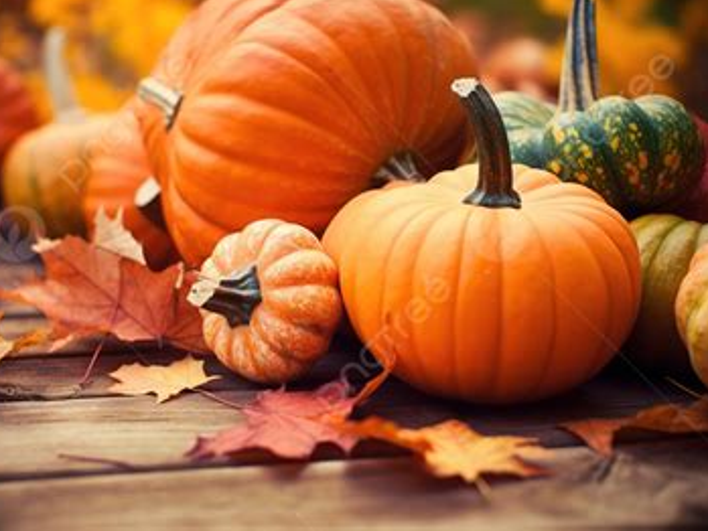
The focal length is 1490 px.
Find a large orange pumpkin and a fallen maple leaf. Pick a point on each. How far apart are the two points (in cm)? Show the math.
Large orange pumpkin: at (487, 274), depth ~ 77.4 cm
Fallen maple leaf: at (455, 448), depth ~ 72.5 cm
Offset across the image ~ 8.8 cm
Depth offset = 77.4 - 72.5 = 4.9 cm
Straight-line distance = sqrt(offset across the image**2 + depth offset**2) = sqrt(8.8**2 + 4.9**2) = 10.1 cm
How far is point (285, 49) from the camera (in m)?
0.935
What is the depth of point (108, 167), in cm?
113.5
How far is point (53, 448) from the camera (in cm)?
74.8
